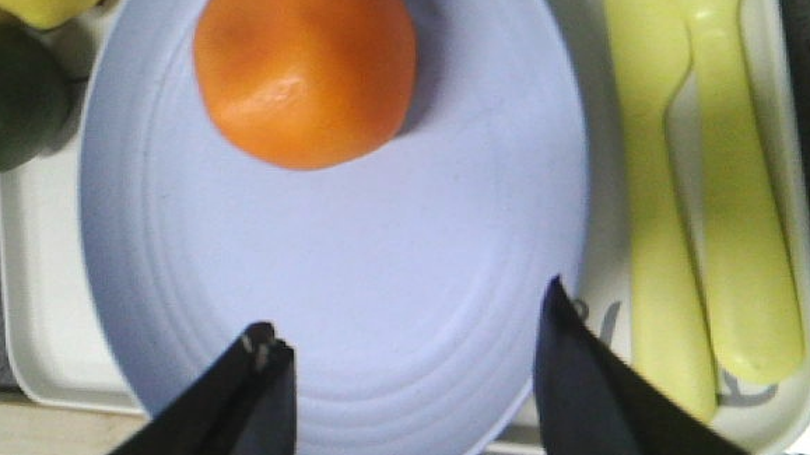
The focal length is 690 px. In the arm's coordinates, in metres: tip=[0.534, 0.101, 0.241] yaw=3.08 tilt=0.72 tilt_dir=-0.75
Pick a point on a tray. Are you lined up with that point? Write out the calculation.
Tray: at (62, 363)
Where the gripper would land if lowered straight down: (619, 304)
Offset right in the picture ≈ -0.283 m
Offset up in the picture ≈ -0.040 m
Picture right, in the arm's axes = (cos(yaw), sin(yaw)) = (cos(3.08), sin(3.08)) = (-0.998, 0.062)
Picture up, in the arm's axes = (-sin(yaw), cos(yaw)) = (-0.062, -0.998)
Move = offset right · picture right + offset up · picture up = -0.283 · (-0.998, 0.062) + (-0.040) · (-0.062, -0.998) = (0.285, 0.022) m
New position = tip + move = (0.534, 0.101) + (0.285, 0.022) = (0.819, 0.123) m
Length of the move = √(0.285² + 0.022²) = 0.286 m
Lined up (within 0.02 m)? 0.286 ≥ 0.02, so no
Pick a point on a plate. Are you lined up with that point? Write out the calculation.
Plate: at (402, 262)
Where the gripper would land if lowered straight down: (619, 304)
Offset right in the picture ≈ -0.075 m
Offset up in the picture ≈ 0.011 m
Picture right, in the arm's axes = (cos(yaw), sin(yaw)) = (cos(3.08), sin(3.08)) = (-0.998, 0.062)
Picture up, in the arm's axes = (-sin(yaw), cos(yaw)) = (-0.062, -0.998)
Move = offset right · picture right + offset up · picture up = -0.075 · (-0.998, 0.062) + 0.011 · (-0.062, -0.998) = (0.074, -0.016) m
New position = tip + move = (0.534, 0.101) + (0.074, -0.016) = (0.608, 0.085) m
Length of the move = √(0.074² + (-0.016)²) = 0.076 m
Lined up (within 0.02 m)? 0.076 ≥ 0.02, so no
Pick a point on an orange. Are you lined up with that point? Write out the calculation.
Orange: at (305, 42)
Where the gripper would land if lowered straight down: (619, 304)
Offset right in the picture ≈ -0.060 m
Offset up in the picture ≈ 0.075 m
Picture right, in the arm's axes = (cos(yaw), sin(yaw)) = (cos(3.08), sin(3.08)) = (-0.998, 0.062)
Picture up, in the arm's axes = (-sin(yaw), cos(yaw)) = (-0.062, -0.998)
Move = offset right · picture right + offset up · picture up = -0.060 · (-0.998, 0.062) + 0.075 · (-0.062, -0.998) = (0.055, -0.079) m
New position = tip + move = (0.534, 0.101) + (0.055, -0.079) = (0.589, 0.022) m
Length of the move = √(0.055² + (-0.079)²) = 0.096 m
Lined up (within 0.02 m)? 0.096 ≥ 0.02, so no
